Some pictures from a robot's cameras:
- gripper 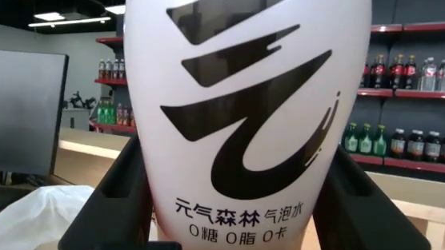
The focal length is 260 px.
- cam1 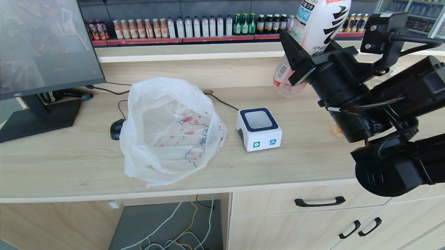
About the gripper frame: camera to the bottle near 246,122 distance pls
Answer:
6.1 cm
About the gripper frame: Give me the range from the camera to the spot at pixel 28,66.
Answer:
62.5 cm
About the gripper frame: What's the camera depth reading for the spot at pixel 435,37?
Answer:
150.5 cm
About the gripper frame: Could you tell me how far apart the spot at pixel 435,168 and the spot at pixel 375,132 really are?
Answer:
36.2 cm
